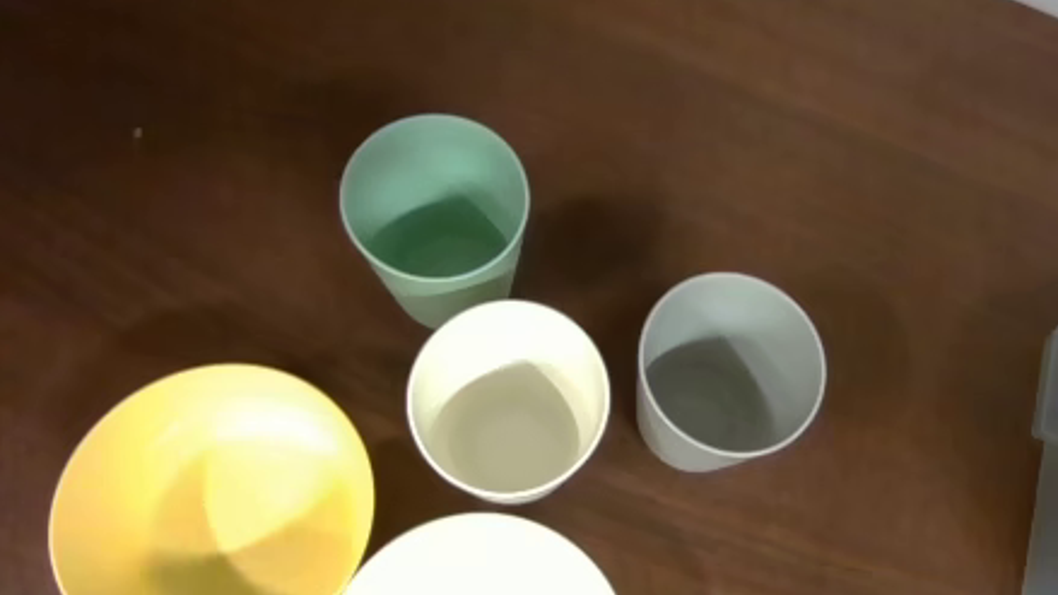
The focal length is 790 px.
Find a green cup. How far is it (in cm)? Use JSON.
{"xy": [435, 181], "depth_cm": 36.4}
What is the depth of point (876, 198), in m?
0.45
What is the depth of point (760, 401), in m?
0.38
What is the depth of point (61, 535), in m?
0.30
